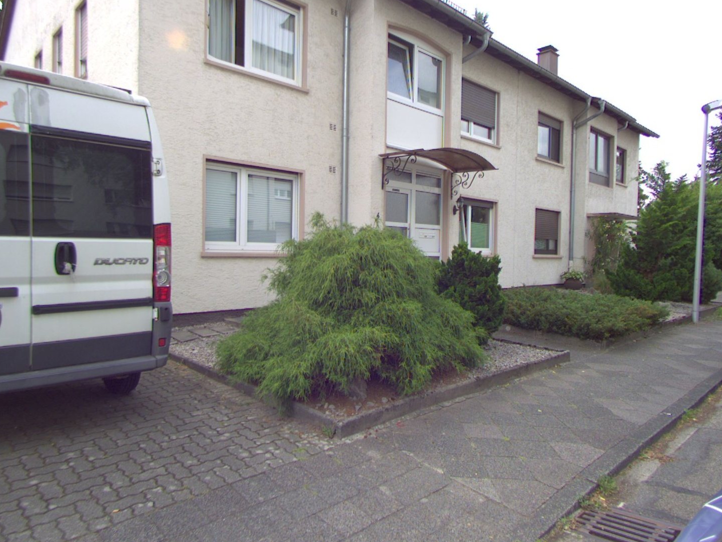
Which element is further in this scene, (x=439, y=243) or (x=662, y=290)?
(x=662, y=290)

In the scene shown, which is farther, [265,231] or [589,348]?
[265,231]

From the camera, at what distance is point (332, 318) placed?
4.40 metres

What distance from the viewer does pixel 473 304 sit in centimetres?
636

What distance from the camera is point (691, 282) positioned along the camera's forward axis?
13.7m

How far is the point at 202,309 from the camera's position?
23.6ft

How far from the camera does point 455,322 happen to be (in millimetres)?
5193

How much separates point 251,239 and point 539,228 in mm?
9977

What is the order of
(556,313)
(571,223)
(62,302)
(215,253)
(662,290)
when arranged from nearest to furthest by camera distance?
1. (62,302)
2. (215,253)
3. (556,313)
4. (662,290)
5. (571,223)

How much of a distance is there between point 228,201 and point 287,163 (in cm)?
122

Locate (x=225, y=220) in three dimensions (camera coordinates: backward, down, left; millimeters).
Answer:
(-7703, -774, 2152)

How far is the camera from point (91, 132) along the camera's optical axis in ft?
11.2

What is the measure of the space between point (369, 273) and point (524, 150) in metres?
11.0

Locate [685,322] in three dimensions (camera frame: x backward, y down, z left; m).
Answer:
(-10.77, 1.00, -6.62)

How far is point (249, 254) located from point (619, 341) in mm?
5890

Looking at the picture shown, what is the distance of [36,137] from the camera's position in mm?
3166

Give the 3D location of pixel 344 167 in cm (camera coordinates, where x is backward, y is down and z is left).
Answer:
(-906, -182, 31)

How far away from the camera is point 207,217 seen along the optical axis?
24.4ft

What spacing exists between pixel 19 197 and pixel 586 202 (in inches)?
646

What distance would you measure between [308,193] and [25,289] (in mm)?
5784

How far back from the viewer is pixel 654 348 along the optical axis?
795cm

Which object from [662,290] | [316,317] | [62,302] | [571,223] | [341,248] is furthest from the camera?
[571,223]
